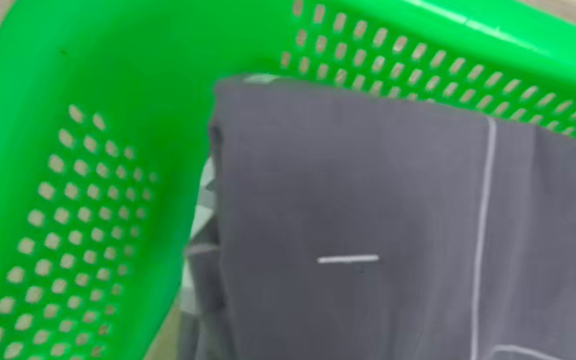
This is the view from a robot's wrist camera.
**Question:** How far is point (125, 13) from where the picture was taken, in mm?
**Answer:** 138

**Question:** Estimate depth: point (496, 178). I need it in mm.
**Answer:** 120

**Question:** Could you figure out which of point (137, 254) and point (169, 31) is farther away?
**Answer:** point (137, 254)

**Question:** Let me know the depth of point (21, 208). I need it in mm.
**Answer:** 127

